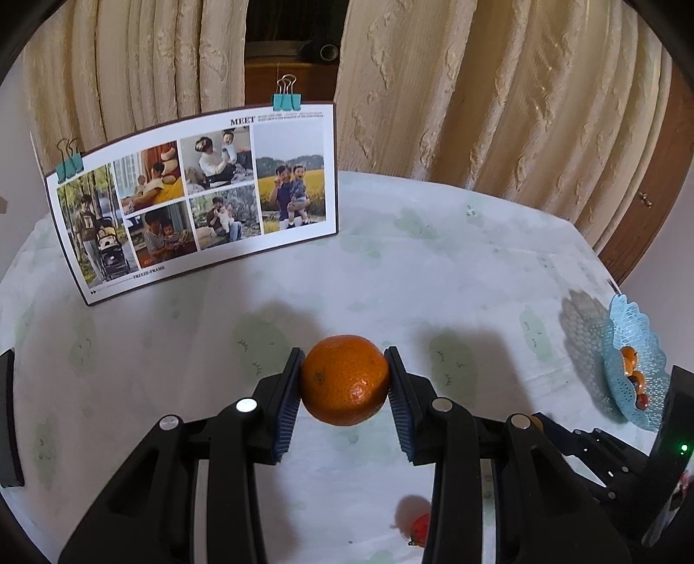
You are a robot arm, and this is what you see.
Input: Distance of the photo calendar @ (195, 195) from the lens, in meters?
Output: Around 0.199 m.
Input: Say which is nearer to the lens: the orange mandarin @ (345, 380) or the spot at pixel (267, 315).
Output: The orange mandarin @ (345, 380).
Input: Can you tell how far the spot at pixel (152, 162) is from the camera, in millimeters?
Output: Approximately 163 mm.
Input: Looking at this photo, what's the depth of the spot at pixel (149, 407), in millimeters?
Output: It's roughly 144 mm from the lens.
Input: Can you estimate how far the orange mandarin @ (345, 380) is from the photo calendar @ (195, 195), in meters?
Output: It comes to 0.204 m.
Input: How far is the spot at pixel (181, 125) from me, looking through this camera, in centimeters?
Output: The depth is 16.0 cm.
